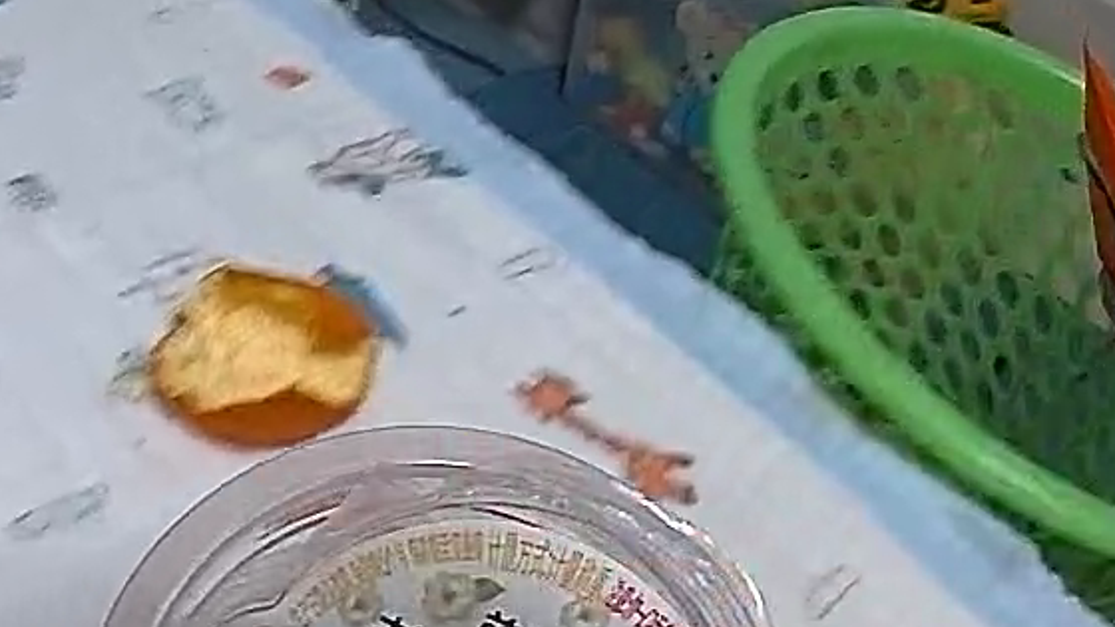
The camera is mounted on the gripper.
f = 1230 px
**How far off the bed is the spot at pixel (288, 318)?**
21 mm.

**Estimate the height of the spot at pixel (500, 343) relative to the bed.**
0 mm.

